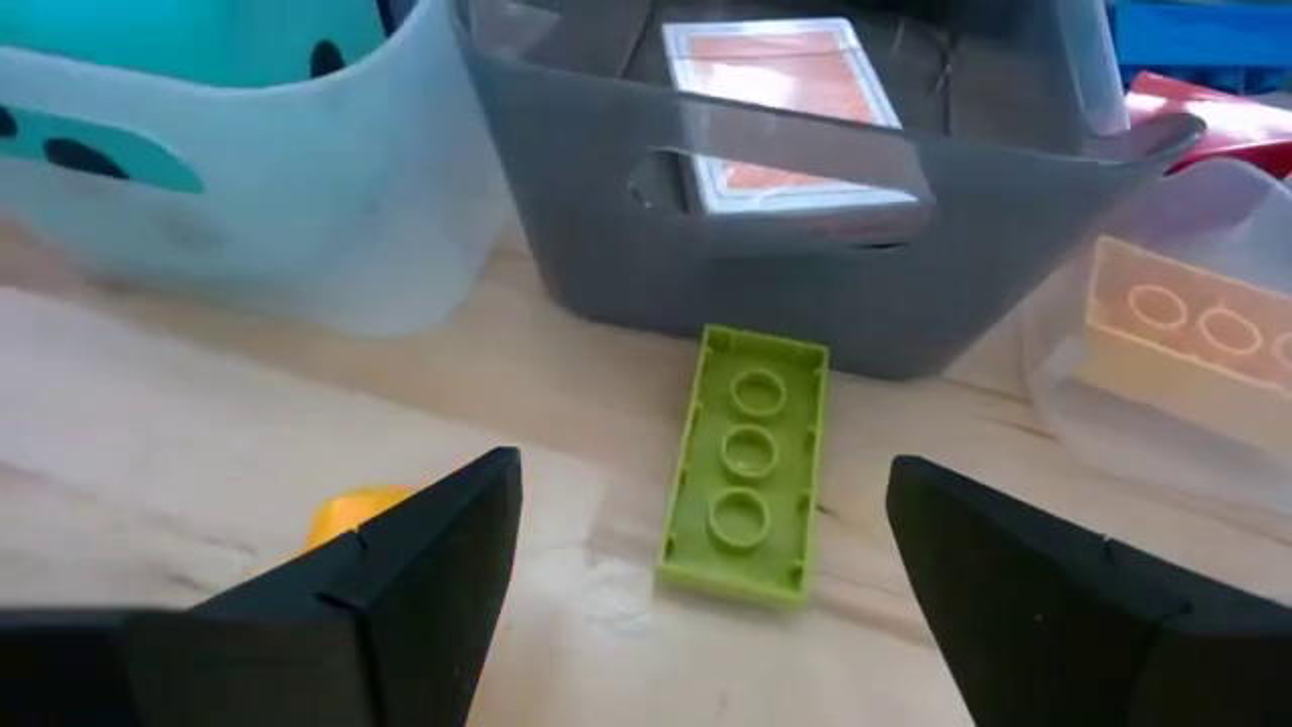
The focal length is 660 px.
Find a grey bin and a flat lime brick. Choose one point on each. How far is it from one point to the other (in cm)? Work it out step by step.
Grey bin: at (810, 223), depth ≈ 13.6 cm
Flat lime brick: at (747, 463), depth ≈ 15.5 cm
Offset across the image ≈ 5.3 cm
Depth offset = 15.5 − 13.6 = 1.9 cm
Straight-line distance = √(offset across the image² + depth offset²) = √(5.3² + 1.9²) = 5.6 cm
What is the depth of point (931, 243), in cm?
13.0
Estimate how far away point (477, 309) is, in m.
0.19
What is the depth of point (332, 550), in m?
0.07
